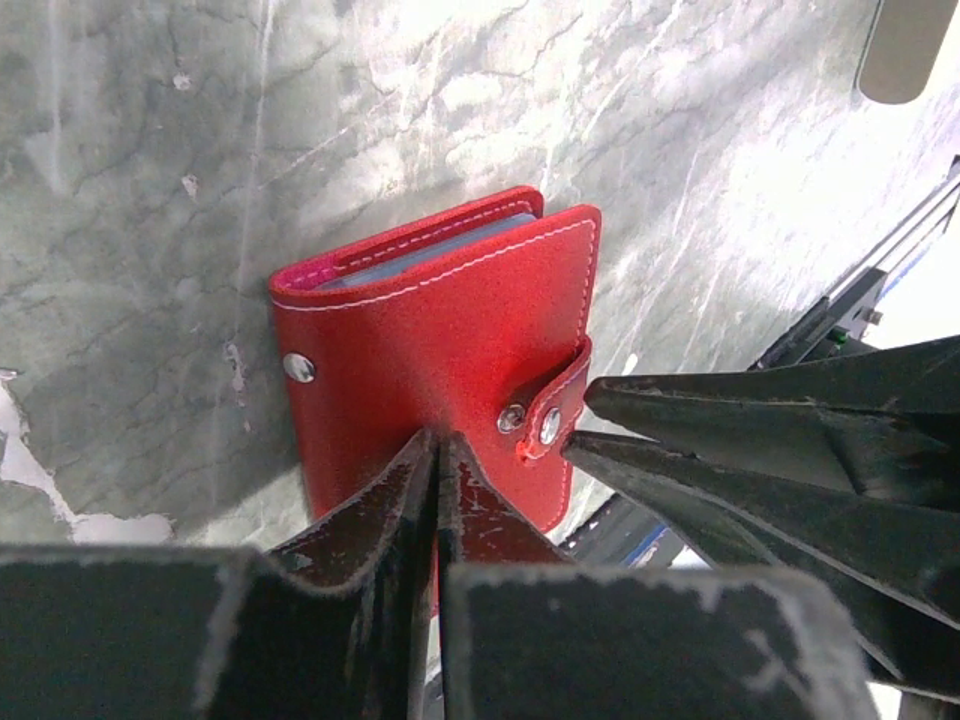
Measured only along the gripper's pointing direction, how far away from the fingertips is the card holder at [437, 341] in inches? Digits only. 0.3
